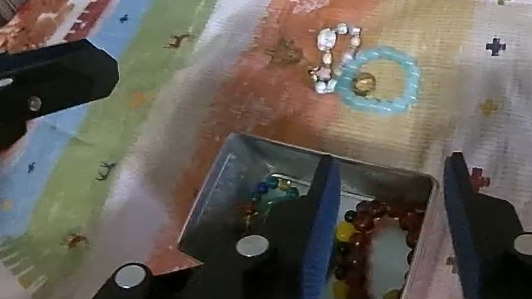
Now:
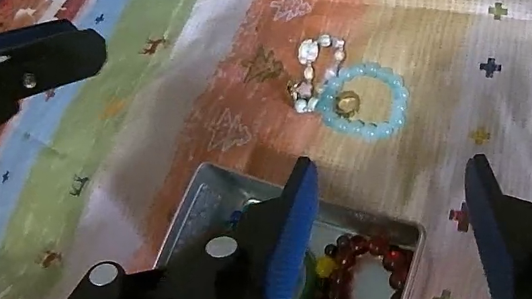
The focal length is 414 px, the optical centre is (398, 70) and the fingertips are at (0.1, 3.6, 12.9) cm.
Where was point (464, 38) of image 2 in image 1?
[471, 22]
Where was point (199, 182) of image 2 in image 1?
[228, 152]
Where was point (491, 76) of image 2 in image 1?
[497, 54]
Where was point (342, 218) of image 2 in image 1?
[361, 182]
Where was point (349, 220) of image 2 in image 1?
[368, 183]
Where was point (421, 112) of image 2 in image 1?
[433, 88]
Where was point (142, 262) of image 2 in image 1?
[168, 237]
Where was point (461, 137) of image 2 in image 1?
[470, 110]
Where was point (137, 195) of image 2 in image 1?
[163, 175]
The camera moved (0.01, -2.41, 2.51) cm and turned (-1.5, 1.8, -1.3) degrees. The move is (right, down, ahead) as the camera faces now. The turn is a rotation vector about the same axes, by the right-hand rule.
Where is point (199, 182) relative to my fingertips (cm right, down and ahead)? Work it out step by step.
Same point in image 1: (228, 152)
Lens distortion: too large to triangulate
Depth ~ 22.1 cm
Right of the camera ~ -11.9 cm
Down from the camera ~ 6.7 cm
From the fingertips = (right, down, depth) - fingertips = (-11.9, 6.7, 22.1) - (0.1, 3.6, 12.9) = (-12.0, 3.1, 9.2) cm
Would the fingertips close on that exact spot? no
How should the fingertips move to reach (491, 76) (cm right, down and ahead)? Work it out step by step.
Same point in image 1: (497, 54)
Lens distortion: small
With the camera's turn undone = (497, 54) rotated by (1.5, -1.8, 1.3) degrees = (484, 45)
Shift in y = 45 - 76 = -31 px
Pixels from centre = 45 - 70 = -25 px
Depth = (focal length * move down - pixels from centre * move ahead) / shift = (414 * (-2.41) - (-25) * 2.51) / (-31) = (-997.74 - (-62.75)) / (-31) = -934.99 / (-31) = 30.2 cm
Right of the camera = (x - centre x) * depth / focal length = (491 - 398) * 30.2 / 414 = 6.8 cm
Down from the camera = (y - centre y) * depth / focal length = (76 - 70) * 30.2 / 414 = 0.4 cm
From the fingertips = (right, down, depth) - fingertips = (6.8, 0.4, 30.2) - (0.1, 3.6, 12.9) = (6.7, -3.2, 17.3) cm
Would the fingertips close on that exact spot? no
